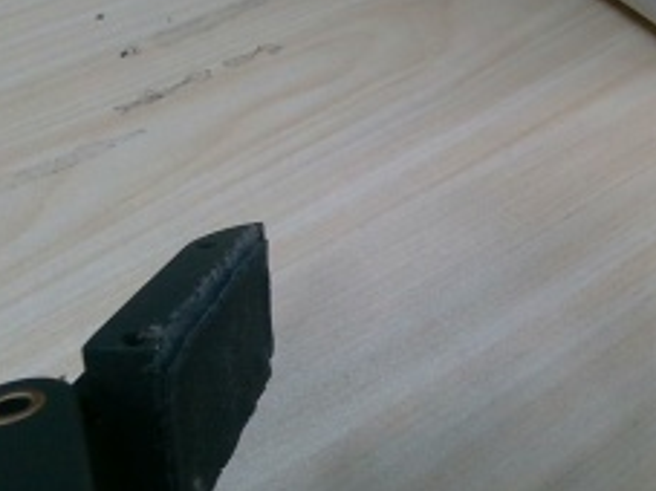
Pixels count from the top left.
Report the depth value at the spot at (536, 411). A rough figure will do.
5 inches
What's the camera's distance to the spot at (434, 223)?
(A) 11 inches
(B) 6 inches
(B)
Which of the spot at (330, 194) and the spot at (203, 85) is at the front, depth-wise?
(A) the spot at (203, 85)
(B) the spot at (330, 194)
(B)
Measure the straight-line distance from the spot at (434, 223) to the spot at (536, 411). A rough figure will do.
2 inches
How far is the spot at (426, 449) from where the picture was taken?
(A) 8 inches
(B) 5 inches
(C) 3 inches
(B)
From where this photo was taken, how far away is the spot at (524, 255)?
(A) 11 inches
(B) 6 inches
(B)
How far from the camera would you say the spot at (463, 310) is?
(A) 6 inches
(B) 11 inches
(C) 22 inches
(A)
